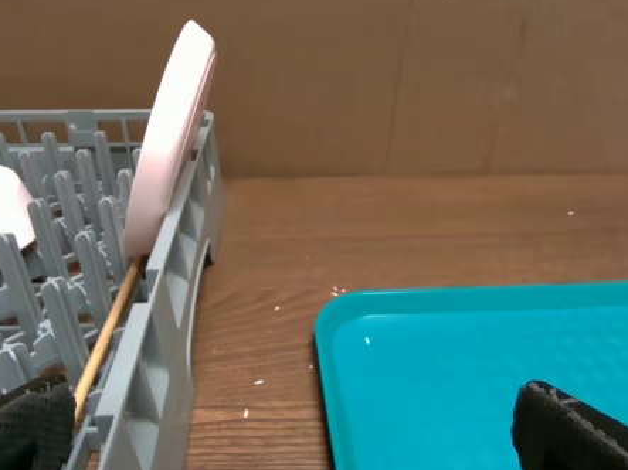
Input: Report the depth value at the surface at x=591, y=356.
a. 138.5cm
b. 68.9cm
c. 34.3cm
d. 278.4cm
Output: c. 34.3cm
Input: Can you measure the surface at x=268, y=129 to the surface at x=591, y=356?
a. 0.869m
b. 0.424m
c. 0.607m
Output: b. 0.424m
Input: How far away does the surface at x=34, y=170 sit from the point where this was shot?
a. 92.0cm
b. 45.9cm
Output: b. 45.9cm
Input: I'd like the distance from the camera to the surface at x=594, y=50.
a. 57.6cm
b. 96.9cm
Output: a. 57.6cm
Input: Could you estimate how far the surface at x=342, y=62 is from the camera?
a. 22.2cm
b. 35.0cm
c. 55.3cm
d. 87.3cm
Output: c. 55.3cm
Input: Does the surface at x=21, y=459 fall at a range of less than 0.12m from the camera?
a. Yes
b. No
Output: a. Yes
